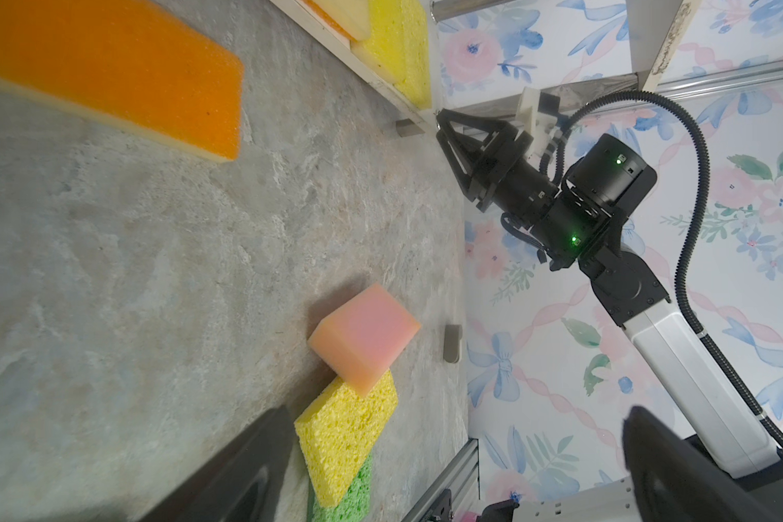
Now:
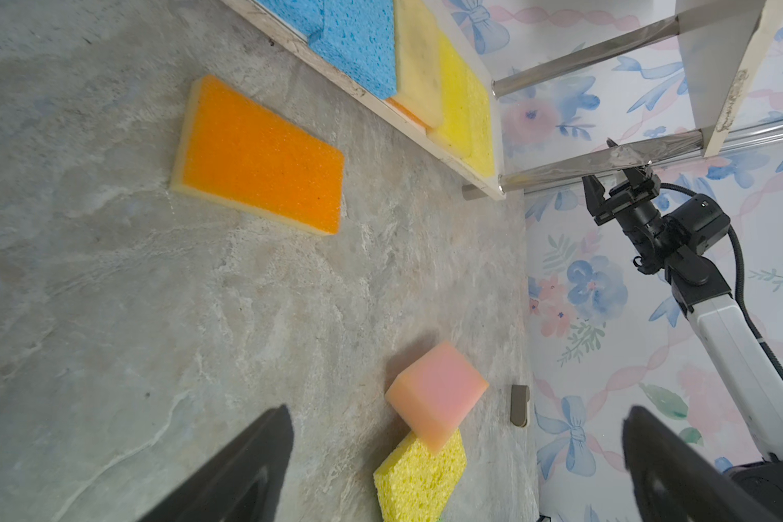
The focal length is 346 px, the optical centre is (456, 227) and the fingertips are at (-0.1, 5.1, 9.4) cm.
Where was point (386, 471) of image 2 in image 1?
[308, 419]
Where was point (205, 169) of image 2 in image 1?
[16, 51]
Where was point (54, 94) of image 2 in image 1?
out of view
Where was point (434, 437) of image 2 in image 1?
[362, 380]
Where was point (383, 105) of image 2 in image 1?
[291, 1]
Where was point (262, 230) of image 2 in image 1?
[127, 149]
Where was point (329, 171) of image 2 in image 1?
[222, 80]
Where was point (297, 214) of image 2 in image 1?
[176, 131]
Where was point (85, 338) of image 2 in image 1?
out of view
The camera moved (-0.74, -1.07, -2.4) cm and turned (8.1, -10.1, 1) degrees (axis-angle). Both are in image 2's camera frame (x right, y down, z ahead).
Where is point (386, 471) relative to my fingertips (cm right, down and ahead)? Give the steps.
In image 1: (308, 419)
Lens distortion: small
Corrected for the turn = (308, 419) rotated by (-8.1, 10.1, -1) degrees = (370, 477)
Disparity in x = 370 - 386 = -16 px
Pixels from centre = 370 - 456 = -86 px
Depth = (focal length * move right - pixels from centre * move ahead) / disparity = (346 * (-0.74) - (-86) * (-2.4)) / (-16) = (-256.04 - 206.4) / (-16) = -462.44 / (-16) = 28.9 cm
Right of the camera: about -5.8 cm
Down from the camera: about 19.1 cm
From the fingertips = (right, down, depth) - fingertips = (-5.8, 19.1, 28.9) - (-0.1, 5.1, 9.4) = (-5.7, 14.0, 19.5) cm
Is that point where the fingertips would close? no
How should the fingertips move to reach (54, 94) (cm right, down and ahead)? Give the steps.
In image 1: out of view, so can't triangulate
Estimated depth: about 16.9 cm
Right of the camera: about -19.6 cm
Down from the camera: about -6.1 cm
From the fingertips = (right, down, depth) - fingertips = (-19.6, -6.1, 16.9) - (-0.1, 5.1, 9.4) = (-19.5, -11.2, 7.5) cm
Is that point where the fingertips would close? no
